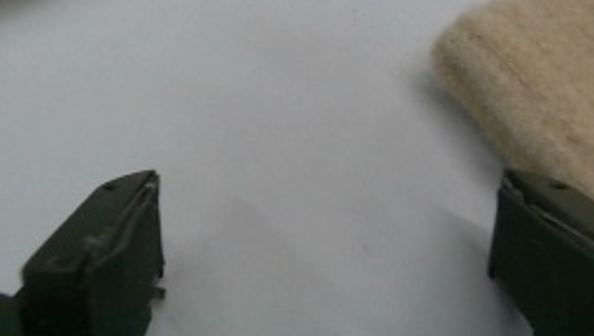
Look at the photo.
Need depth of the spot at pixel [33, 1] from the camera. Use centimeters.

Approximately 15.5 centimeters.

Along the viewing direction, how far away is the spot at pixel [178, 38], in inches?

Maybe 5.8 inches.

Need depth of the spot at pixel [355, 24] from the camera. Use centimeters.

I'd estimate 14.8 centimeters.

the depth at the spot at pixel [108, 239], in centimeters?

Its depth is about 7.2 centimeters.

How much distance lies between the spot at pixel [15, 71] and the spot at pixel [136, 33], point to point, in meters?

0.035 meters or so.

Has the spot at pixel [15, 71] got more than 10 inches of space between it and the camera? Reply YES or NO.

NO

